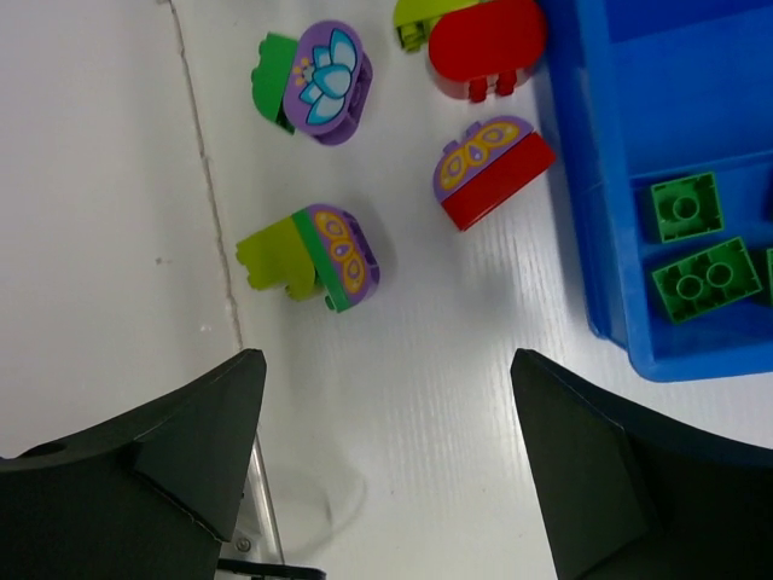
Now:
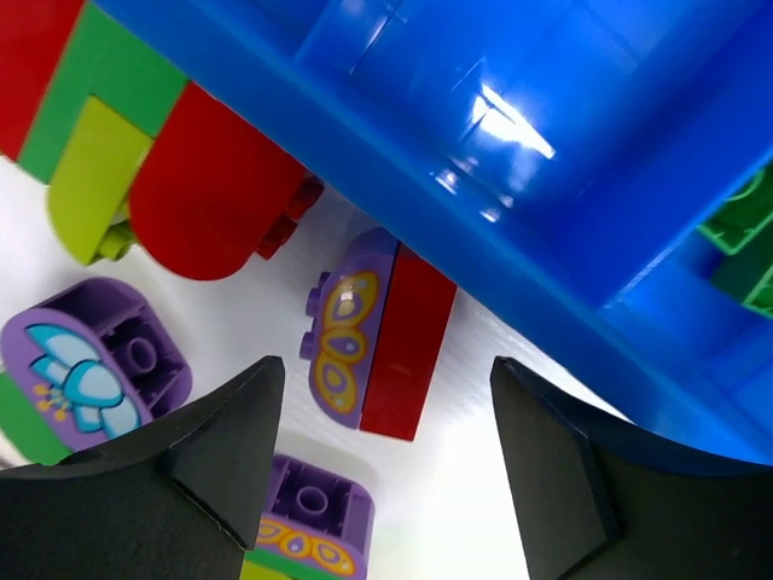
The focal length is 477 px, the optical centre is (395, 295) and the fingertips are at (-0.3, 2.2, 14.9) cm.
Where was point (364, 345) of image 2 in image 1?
[484, 160]
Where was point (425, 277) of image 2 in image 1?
[537, 151]
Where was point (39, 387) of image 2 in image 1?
[306, 59]
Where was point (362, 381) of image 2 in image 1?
[467, 178]
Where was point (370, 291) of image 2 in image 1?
[509, 137]
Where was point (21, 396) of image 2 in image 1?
[291, 58]
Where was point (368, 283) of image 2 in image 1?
[512, 132]
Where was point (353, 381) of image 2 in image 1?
[463, 174]
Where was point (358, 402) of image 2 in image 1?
[454, 188]
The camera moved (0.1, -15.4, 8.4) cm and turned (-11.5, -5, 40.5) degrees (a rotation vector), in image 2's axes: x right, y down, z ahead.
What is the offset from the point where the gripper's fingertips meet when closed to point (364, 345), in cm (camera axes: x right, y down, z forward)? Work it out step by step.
Same point in image 1: (484, 160)
Lens distortion: small
Without the rotation = (484, 160) rotated by (11.5, 5, -40.5) degrees = (378, 10)
Parallax in y = 10 - 345 = -335 px
Pixels from centre = 10 - 295 = -285 px
Depth = (focal length * move down - pixels from centre * move ahead) / parallax = (477 * (-15.4) - (-285) * 8.4) / (-335) = (-7345.8 - (-2394)) / (-335) = -4951.8 / (-335) = 14.8 cm
Right of the camera = (x - centre x) * depth / focal length = (364 - 395) * 14.8 / 477 = -1.0 cm
Down from the camera = (y - centre y) * depth / focal length = (345 - 295) * 14.8 / 477 = 1.6 cm
Offset = (right, down, depth) - fingertips = (-1.0, 1.6, 14.8) - (-0.3, 2.2, 14.9) = (-0.7, -0.6, -0.1) cm
Would closing now pinch that exact spot? yes
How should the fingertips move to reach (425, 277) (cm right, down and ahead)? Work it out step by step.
Same point in image 1: (537, 151)
Lens distortion: small
Without the rotation = (537, 151) rotated by (11.5, 5, -40.5) degrees = (417, -41)
Parallax in y = -41 - 277 = -318 px
Pixels from centre = -41 - 295 = -336 px
Depth = (focal length * move down - pixels from centre * move ahead) / parallax = (477 * (-15.4) - (-336) * 8.4) / (-318) = (-7345.8 - (-2822.4)) / (-318) = -4523.4 / (-318) = 14.2 cm
Right of the camera = (x - centre x) * depth / focal length = (425 - 395) * 14.2 / 477 = 0.9 cm
Down from the camera = (y - centre y) * depth / focal length = (277 - 295) * 14.2 / 477 = -0.5 cm
Offset = (right, down, depth) - fingertips = (0.9, -0.5, 14.2) - (-0.3, 2.2, 14.9) = (1.2, -2.7, -0.7) cm
Would closing now pinch that exact spot? no
